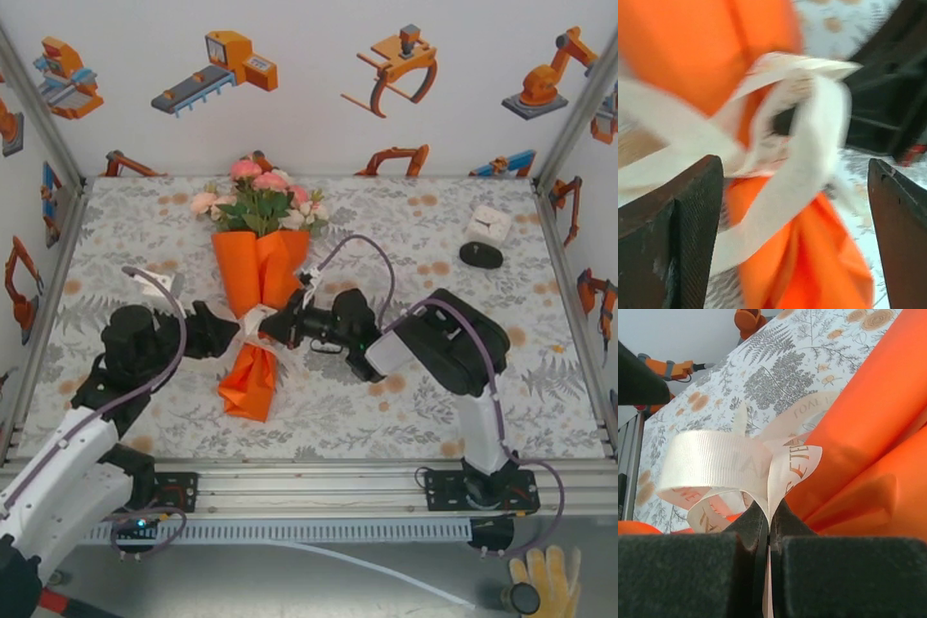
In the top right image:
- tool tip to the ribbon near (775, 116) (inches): 3.3
